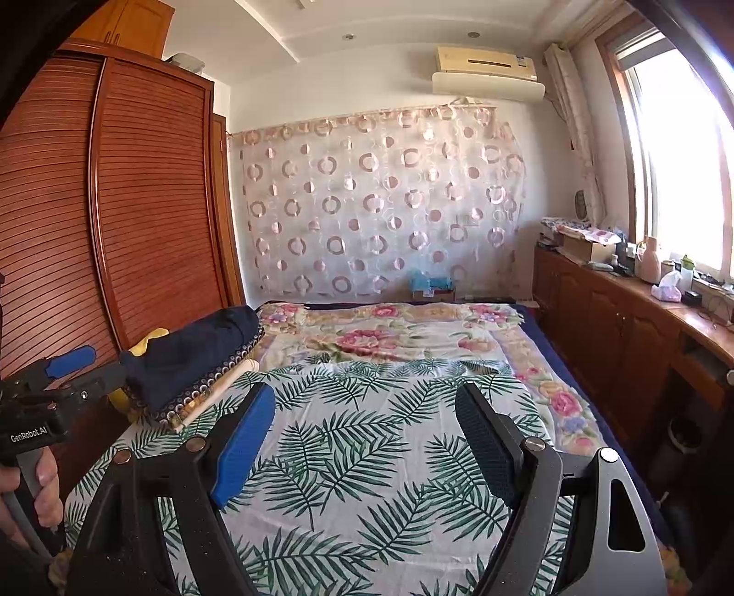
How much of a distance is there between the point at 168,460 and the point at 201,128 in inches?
60.77

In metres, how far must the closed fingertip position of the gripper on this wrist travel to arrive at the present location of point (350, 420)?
0.31

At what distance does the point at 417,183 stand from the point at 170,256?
166.8 cm

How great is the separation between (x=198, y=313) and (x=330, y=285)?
1227 millimetres

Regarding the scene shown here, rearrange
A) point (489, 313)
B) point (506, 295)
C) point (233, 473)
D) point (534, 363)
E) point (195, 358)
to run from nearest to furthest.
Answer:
1. point (233, 473)
2. point (195, 358)
3. point (534, 363)
4. point (489, 313)
5. point (506, 295)

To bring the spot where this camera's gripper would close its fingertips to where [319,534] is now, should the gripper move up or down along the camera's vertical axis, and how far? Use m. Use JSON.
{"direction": "down", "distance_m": 0.204}

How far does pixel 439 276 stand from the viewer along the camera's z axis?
2.11 meters

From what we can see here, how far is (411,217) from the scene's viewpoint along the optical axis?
6.535ft

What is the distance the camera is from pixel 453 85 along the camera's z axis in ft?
4.78

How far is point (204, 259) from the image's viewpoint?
3.931ft

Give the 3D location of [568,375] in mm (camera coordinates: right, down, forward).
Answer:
(757, 233, 836)

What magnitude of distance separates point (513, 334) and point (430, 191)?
1.25 meters

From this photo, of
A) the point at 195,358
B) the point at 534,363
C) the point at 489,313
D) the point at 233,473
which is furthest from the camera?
the point at 489,313

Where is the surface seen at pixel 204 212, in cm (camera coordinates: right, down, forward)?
(-78.1, -49.1, 116.4)

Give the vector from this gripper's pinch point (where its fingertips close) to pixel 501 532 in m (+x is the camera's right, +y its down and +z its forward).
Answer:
(0.144, 0.197, 0.078)

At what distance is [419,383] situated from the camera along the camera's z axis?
48.3 cm

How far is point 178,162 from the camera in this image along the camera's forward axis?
3.015 ft

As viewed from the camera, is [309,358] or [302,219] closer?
[309,358]

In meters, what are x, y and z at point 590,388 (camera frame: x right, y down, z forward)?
(1.274, 0.429, 1.179)

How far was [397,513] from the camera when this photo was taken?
0.26 meters

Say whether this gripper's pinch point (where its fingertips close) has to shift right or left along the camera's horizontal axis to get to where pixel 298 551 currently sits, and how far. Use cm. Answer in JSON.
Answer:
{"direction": "left", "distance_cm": 7.1}

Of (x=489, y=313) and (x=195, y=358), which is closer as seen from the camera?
(x=195, y=358)

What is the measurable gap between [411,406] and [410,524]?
0.682 ft

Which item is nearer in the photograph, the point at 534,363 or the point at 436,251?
the point at 534,363

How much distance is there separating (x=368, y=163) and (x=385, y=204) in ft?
1.11

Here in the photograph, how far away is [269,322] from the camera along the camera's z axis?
1.43 meters

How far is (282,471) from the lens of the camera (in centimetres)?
32.0
